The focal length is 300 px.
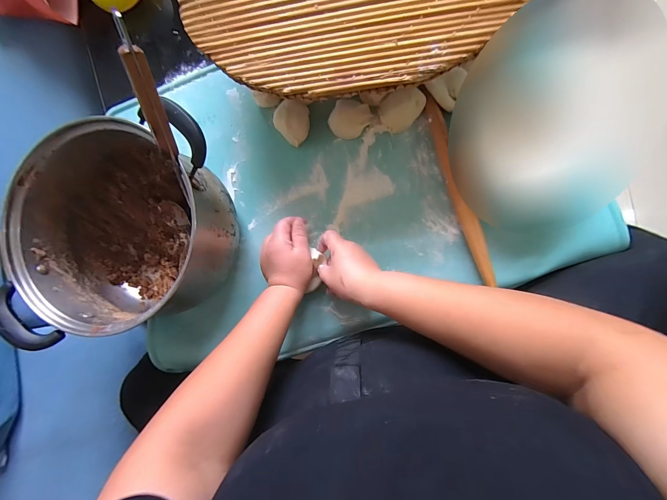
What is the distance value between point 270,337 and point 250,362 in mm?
37

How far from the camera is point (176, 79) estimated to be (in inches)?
19.80

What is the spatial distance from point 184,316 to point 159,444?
0.252 m

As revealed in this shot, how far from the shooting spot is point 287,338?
466 mm

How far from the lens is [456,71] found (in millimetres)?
410

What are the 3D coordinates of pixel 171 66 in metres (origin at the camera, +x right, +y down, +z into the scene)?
(-0.279, -0.317, 0.515)

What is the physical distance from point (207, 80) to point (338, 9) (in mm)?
269

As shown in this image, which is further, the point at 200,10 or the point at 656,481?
the point at 200,10

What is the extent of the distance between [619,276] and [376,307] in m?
0.307

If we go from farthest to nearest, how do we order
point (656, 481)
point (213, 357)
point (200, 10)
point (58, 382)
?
point (58, 382) → point (200, 10) → point (213, 357) → point (656, 481)

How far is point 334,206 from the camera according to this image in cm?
45.5

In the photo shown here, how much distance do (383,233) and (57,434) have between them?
2.702 feet

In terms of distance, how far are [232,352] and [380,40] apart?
371 millimetres

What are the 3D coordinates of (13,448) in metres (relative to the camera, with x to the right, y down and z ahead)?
(-0.652, 0.406, 0.606)

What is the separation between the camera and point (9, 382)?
57.4 centimetres

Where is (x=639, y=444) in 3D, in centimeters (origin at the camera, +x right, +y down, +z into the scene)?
(16.9, 10.8, 16.5)

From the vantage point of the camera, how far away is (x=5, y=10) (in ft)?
1.932

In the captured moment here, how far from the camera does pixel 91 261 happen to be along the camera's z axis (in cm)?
46.9

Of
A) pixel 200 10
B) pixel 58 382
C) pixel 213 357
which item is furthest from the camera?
pixel 58 382

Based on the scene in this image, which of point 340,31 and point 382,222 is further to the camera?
point 382,222

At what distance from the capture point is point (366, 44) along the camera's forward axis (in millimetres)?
325

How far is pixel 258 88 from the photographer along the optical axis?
34.6 centimetres
